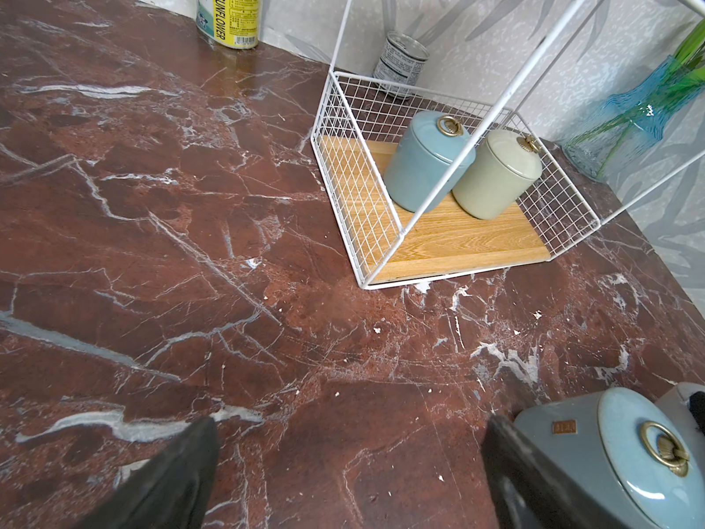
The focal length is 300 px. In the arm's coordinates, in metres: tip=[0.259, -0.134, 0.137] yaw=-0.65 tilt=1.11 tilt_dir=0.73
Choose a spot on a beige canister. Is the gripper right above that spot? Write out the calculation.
Beige canister: pixel (503, 171)
Where the gripper would land: (281, 458)
Gap right in the picture ~ 0.195 m
Gap up in the picture ~ 0.250 m
Picture right, in the arm's axes = (cos(yaw), sin(yaw)) = (cos(-0.65), sin(-0.65)) = (0.796, -0.605)
Picture up, in the arm's axes = (-sin(yaw), cos(yaw)) = (0.605, 0.796)
Move = gap right * picture right + gap up * picture up = 0.195 * (0.796, -0.605) + 0.250 * (0.605, 0.796) = (0.306, 0.081) m
Target = tip + move = (0.259, -0.134) + (0.306, 0.081) = (0.565, -0.053) m
Length of the move = sqrt(0.306**2 + 0.081**2) = 0.317 m
Lined up (within 0.02 m)? 0.317 >= 0.02, so no
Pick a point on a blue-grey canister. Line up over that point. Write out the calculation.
Blue-grey canister: pixel (436, 136)
Where the gripper would land: (281, 458)
Gap right in the picture ~ 0.100 m
Gap up in the picture ~ 0.244 m
Picture right, in the arm's axes = (cos(yaw), sin(yaw)) = (cos(-0.65), sin(-0.65)) = (0.796, -0.605)
Picture up, in the arm's axes = (-sin(yaw), cos(yaw)) = (0.605, 0.796)
Move = gap right * picture right + gap up * picture up = 0.100 * (0.796, -0.605) + 0.244 * (0.605, 0.796) = (0.227, 0.134) m
Target = tip + move = (0.259, -0.134) + (0.227, 0.134) = (0.486, 0.000) m
Length of the move = sqrt(0.227**2 + 0.134**2) = 0.264 m
Lined up to begin with (within 0.02 m)? 0.264 >= 0.02, so no
